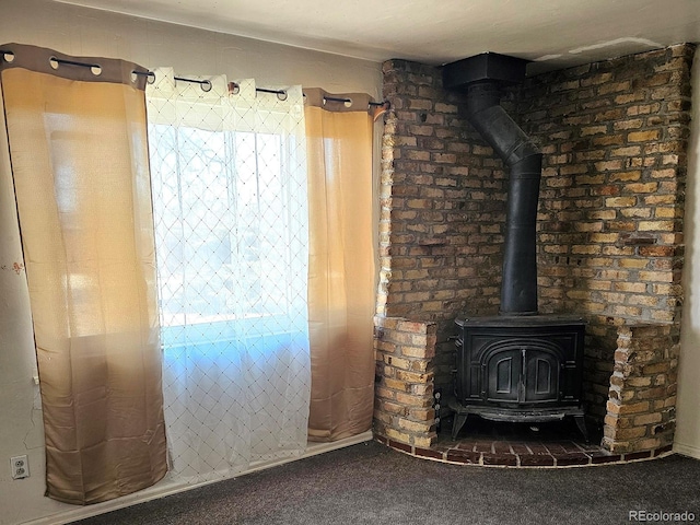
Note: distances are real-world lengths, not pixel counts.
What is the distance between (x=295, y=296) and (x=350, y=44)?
4.63ft

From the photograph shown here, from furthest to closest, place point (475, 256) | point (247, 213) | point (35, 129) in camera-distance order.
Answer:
point (475, 256)
point (247, 213)
point (35, 129)

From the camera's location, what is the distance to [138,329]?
2588 millimetres

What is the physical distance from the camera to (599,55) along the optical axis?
3297 mm

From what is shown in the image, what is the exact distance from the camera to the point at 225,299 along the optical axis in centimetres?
284

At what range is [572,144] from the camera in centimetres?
363

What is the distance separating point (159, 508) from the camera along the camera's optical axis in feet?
8.73

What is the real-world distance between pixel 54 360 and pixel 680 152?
3.37 metres

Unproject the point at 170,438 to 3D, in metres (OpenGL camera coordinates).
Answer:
(-0.89, -0.86, -2.76)

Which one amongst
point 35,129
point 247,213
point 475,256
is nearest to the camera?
point 35,129

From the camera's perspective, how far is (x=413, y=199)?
348 centimetres

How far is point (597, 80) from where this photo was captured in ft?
11.4

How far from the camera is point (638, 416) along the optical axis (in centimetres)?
315

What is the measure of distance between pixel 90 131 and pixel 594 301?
9.87 ft

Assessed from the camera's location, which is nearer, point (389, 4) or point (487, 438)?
point (389, 4)

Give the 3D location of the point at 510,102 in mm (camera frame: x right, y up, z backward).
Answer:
(1102, 1102, -3861)

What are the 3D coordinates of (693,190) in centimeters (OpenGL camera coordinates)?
(193, 40, -315)

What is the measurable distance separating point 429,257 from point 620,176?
1.24m

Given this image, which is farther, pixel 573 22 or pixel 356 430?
pixel 356 430

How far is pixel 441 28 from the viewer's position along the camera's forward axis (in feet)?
9.19

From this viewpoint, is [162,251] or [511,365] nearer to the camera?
[162,251]

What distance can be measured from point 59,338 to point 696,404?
11.0 feet

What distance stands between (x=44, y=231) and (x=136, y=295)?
47 centimetres
